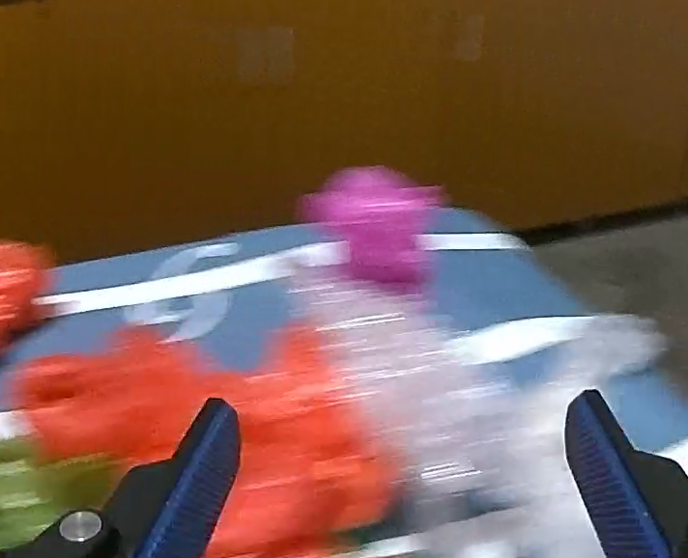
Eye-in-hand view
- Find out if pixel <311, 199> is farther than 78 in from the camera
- no
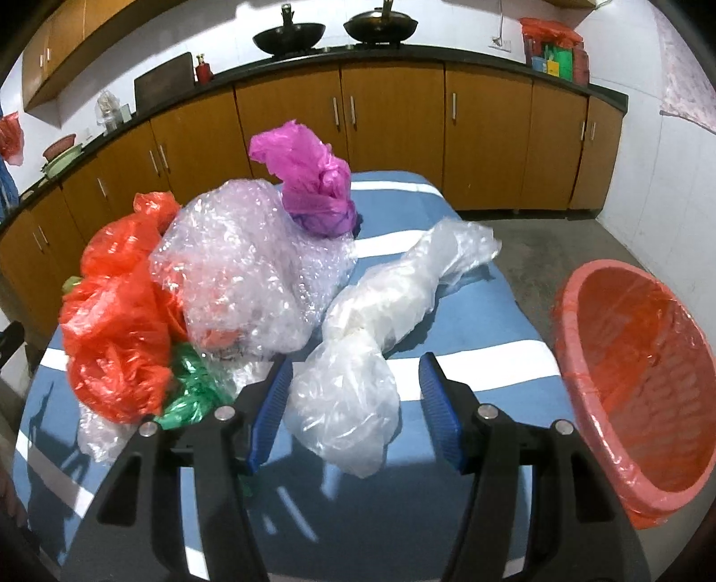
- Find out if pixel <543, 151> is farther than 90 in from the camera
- no
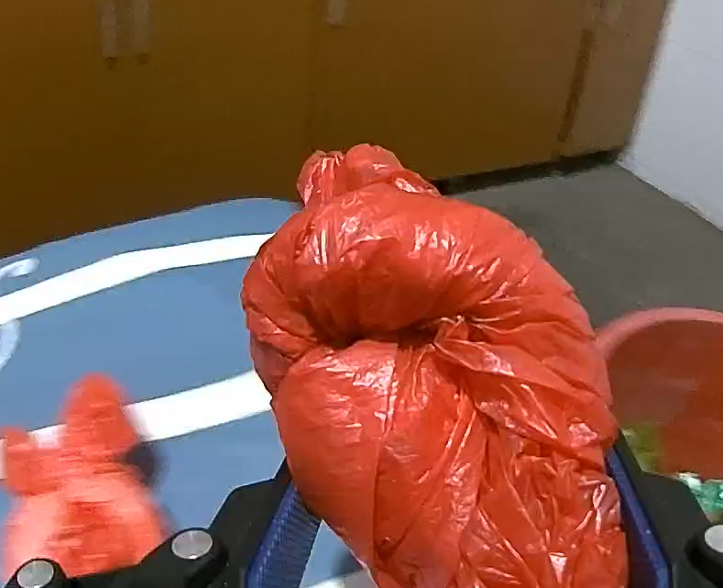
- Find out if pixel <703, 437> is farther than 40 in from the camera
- no
